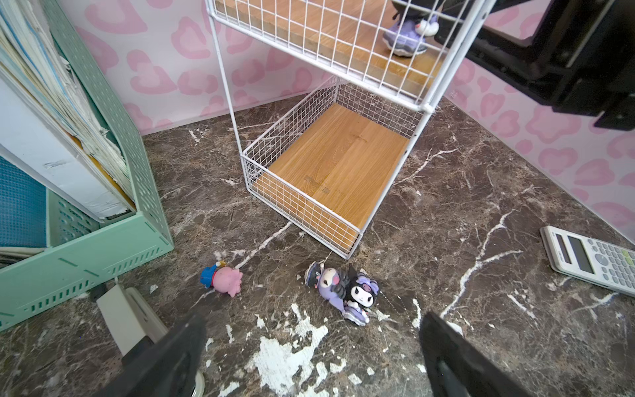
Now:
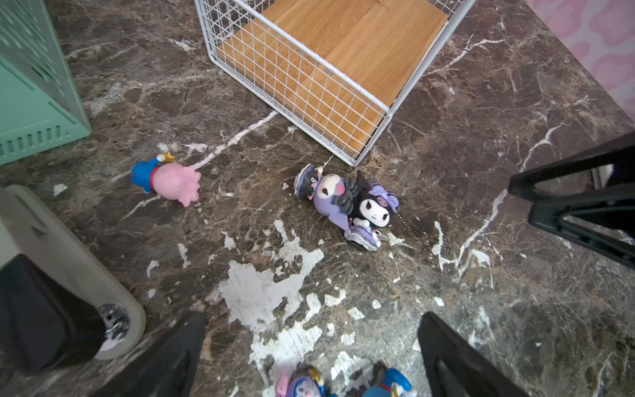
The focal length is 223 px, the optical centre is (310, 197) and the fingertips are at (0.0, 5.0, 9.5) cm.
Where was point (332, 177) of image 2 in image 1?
[330, 271]
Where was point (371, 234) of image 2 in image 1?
[360, 312]
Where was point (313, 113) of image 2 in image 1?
[315, 225]
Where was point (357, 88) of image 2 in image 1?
[338, 219]
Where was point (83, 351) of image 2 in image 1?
out of view
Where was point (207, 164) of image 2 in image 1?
[245, 264]
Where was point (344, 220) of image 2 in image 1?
[340, 303]
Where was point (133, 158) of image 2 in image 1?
[198, 263]
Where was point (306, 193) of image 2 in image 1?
[313, 282]
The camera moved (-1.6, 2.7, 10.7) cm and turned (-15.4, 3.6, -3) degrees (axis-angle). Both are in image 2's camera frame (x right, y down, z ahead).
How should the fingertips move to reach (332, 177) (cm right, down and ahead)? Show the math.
In image 1: (330, 271)
Lens distortion: small, but non-square pixels can throw off triangulation
Estimated depth ≈ 20.0 cm
Right of the camera ≈ 2.0 cm
Down from the camera ≈ -1.6 cm
From the fingertips = (right, down, depth) − fingertips = (2.0, -1.6, 20.0) − (0.0, 5.0, 9.5) = (2.0, -6.6, 10.5) cm
Between the fingers? no
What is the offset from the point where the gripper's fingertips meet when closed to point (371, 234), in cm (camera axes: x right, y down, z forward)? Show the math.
In image 1: (360, 312)
Lens distortion: small
Corrected for the turn = (360, 312) rotated by (15.4, -3.6, 3) degrees = (338, 245)
Shift in x = 338 − 371 = -33 px
Pixels from centre = 338 − 310 = 28 px
Depth = (focal length × move right − pixels from centre × move ahead) ÷ shift = (223 × (-1.6) − 28 × 10.7) ÷ (-33) = (-356.8 − 299.6) ÷ (-33) = -656.4 ÷ (-33) = 19.9 cm
Right of the camera ≈ 5.4 cm
Down from the camera ≈ 3.1 cm
From the fingertips = (right, down, depth) − fingertips = (5.4, 3.1, 19.9) − (0.0, 5.0, 9.5) = (5.4, -1.9, 10.4) cm
Between the fingers? no
